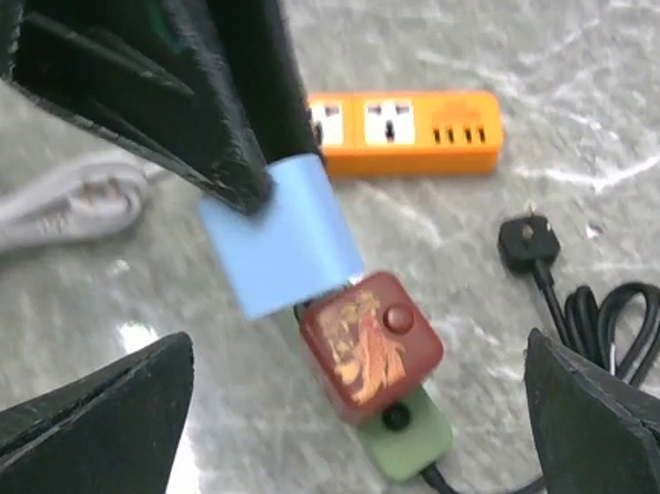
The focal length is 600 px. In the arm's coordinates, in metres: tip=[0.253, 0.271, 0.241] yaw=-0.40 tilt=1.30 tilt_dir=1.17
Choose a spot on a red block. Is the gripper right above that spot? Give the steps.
Red block: at (373, 345)
Spot straight below the gripper: (369, 461)
Offset right in the image ≈ 0.003 m
Offset up in the image ≈ 0.044 m
Image right, in the arm's axes = (cos(yaw), sin(yaw)) = (cos(-0.40), sin(-0.40)) = (0.921, -0.389)
Image up, in the arm's axes = (-sin(yaw), cos(yaw)) = (0.389, 0.921)
Move = offset right × image right + offset up × image up = 0.003 × (0.921, -0.389) + 0.044 × (0.389, 0.921) = (0.020, 0.039) m
Target = tip + move = (0.253, 0.271) + (0.020, 0.039) = (0.273, 0.310) m
Distance to move = √(0.020² + 0.039²) = 0.044 m
Lined up (within 0.02 m)? 0.044 ≥ 0.02, so no
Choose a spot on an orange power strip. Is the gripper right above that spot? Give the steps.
Orange power strip: at (411, 133)
Spot straight below the gripper: (369, 461)
Offset right in the image ≈ 0.027 m
Offset up in the image ≈ 0.217 m
Image right, in the arm's axes = (cos(yaw), sin(yaw)) = (cos(-0.40), sin(-0.40)) = (0.921, -0.389)
Image up, in the arm's axes = (-sin(yaw), cos(yaw)) = (0.389, 0.921)
Move = offset right × image right + offset up × image up = 0.027 × (0.921, -0.389) + 0.217 × (0.389, 0.921) = (0.109, 0.189) m
Target = tip + move = (0.253, 0.271) + (0.109, 0.189) = (0.362, 0.460) m
Distance to move = √(0.109² + 0.189²) = 0.218 m
Lined up (within 0.02 m)? 0.218 ≥ 0.02, so no
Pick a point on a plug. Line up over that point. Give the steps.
Plug: at (528, 247)
Spot straight below the gripper: (369, 461)
Offset right in the image ≈ 0.103 m
Offset up in the image ≈ 0.134 m
Image right, in the arm's axes = (cos(yaw), sin(yaw)) = (cos(-0.40), sin(-0.40)) = (0.921, -0.389)
Image up, in the arm's axes = (-sin(yaw), cos(yaw)) = (0.389, 0.921)
Move = offset right × image right + offset up × image up = 0.103 × (0.921, -0.389) + 0.134 × (0.389, 0.921) = (0.147, 0.083) m
Target = tip + move = (0.253, 0.271) + (0.147, 0.083) = (0.400, 0.354) m
Distance to move = √(0.147² + 0.083²) = 0.169 m
Lined up to begin with (within 0.02 m)? 0.169 ≥ 0.02, so no
